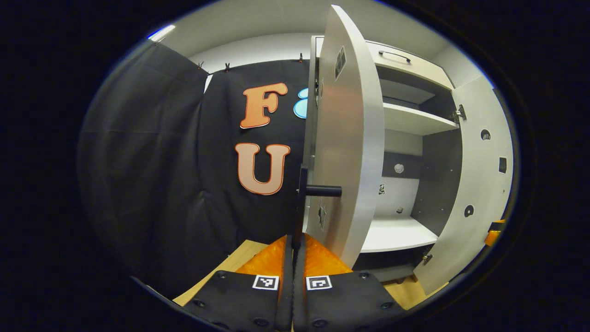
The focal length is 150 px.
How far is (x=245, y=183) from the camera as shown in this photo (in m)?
0.809

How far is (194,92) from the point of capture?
63.3cm

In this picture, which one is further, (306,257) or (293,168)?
(293,168)

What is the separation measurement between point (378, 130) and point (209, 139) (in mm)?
877

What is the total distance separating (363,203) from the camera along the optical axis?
96 millimetres

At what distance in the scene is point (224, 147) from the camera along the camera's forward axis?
791 mm

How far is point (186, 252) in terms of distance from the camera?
523mm

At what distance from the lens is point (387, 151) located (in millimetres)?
530

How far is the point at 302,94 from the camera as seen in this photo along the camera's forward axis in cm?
71.1

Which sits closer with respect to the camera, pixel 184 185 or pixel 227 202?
pixel 184 185

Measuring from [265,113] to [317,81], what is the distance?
0.512 metres

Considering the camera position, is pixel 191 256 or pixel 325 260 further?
pixel 191 256

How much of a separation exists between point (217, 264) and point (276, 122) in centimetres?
112.6

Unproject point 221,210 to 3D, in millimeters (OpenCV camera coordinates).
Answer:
(-469, 304, 817)

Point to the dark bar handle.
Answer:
(302, 198)

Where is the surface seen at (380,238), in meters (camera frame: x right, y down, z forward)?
(0.252, 0.237, 0.335)

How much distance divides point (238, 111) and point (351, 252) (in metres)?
0.888

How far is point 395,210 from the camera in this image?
1.770ft
